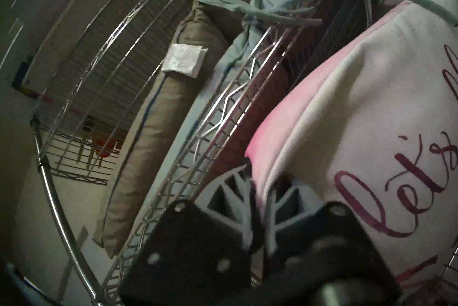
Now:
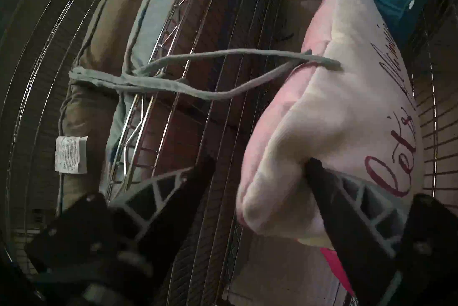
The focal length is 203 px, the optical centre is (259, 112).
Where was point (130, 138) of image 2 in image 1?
[255, 55]
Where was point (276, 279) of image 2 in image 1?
hidden
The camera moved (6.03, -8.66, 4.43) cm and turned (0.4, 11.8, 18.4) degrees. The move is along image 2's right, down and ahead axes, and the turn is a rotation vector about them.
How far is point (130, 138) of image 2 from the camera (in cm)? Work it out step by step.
In image 1: (255, 55)
Lens distortion: too large to triangulate
Depth by eye ~ 20.9 cm
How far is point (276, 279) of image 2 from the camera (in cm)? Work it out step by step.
In image 1: hidden, so can't triangulate
Depth by eye ~ 59.2 cm
